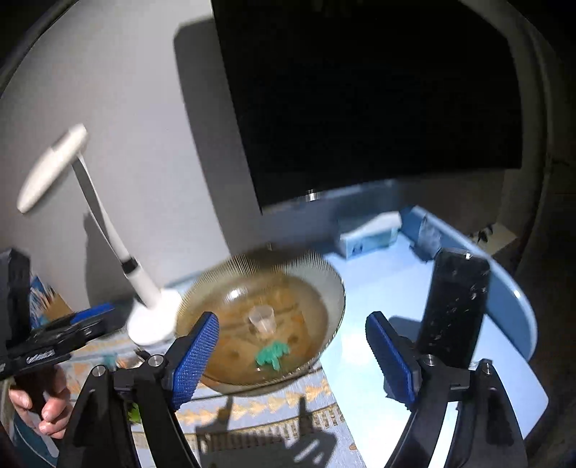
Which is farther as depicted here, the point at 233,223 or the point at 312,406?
the point at 233,223

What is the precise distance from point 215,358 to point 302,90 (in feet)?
1.408

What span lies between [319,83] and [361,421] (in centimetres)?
45.3

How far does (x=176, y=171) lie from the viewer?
1.187 feet

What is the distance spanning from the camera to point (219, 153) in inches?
14.42

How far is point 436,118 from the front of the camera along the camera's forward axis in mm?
294

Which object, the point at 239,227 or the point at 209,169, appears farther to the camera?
the point at 239,227

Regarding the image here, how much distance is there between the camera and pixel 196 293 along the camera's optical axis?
37.2cm

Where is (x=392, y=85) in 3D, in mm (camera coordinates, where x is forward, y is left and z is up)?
(253, -166, 274)

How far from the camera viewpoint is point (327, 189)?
34.2 centimetres

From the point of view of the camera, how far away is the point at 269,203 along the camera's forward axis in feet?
1.104

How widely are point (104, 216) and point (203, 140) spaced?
0.771ft

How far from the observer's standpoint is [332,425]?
0.214 meters

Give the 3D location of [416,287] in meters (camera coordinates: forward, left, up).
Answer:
(0.361, -0.233, -0.061)

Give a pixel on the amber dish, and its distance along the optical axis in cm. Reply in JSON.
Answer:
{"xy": [263, 317], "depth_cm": 36.2}

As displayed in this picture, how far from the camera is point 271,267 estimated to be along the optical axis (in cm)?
43.2

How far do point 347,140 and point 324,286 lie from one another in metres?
0.241

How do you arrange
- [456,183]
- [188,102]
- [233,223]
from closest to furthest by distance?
[188,102], [233,223], [456,183]
